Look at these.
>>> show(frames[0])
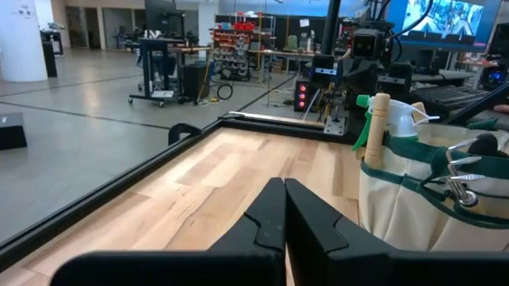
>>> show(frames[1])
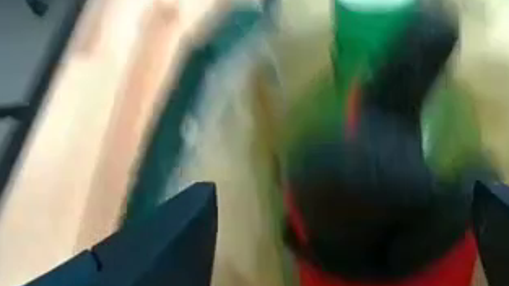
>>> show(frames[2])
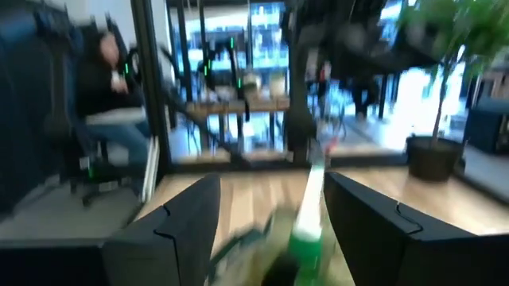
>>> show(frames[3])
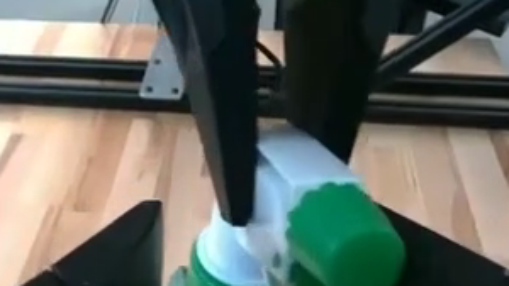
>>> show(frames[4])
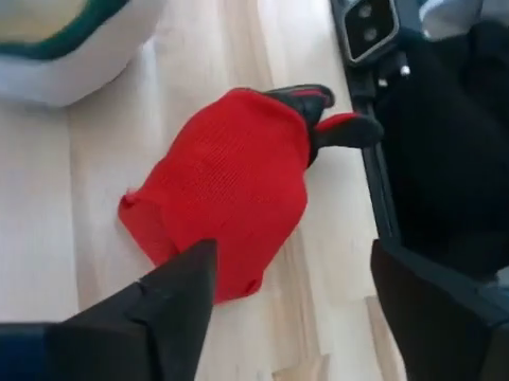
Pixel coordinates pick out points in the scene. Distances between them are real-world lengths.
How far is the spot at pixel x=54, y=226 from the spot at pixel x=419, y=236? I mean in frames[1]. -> Around 0.9ft.
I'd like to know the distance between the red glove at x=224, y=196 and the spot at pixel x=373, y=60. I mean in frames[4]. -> My estimate is 0.5ft.
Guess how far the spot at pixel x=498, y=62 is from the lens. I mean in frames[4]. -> I'd say 1.7ft.
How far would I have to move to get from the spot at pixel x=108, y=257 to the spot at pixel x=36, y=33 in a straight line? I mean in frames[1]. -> About 7.6ft.
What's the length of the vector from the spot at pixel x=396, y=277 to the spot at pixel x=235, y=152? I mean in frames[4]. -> 0.3ft or so.
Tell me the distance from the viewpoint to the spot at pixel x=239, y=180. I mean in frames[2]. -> The camera is 2.2ft from the spot at pixel x=239, y=180.
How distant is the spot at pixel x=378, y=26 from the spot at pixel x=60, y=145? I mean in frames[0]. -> roughly 8.2ft
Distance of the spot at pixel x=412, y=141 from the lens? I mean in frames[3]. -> Roughly 2.0ft.
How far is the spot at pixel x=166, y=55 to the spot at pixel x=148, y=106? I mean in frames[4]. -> 0.1ft
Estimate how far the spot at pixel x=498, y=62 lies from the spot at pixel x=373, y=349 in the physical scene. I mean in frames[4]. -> That's roughly 1.7ft.
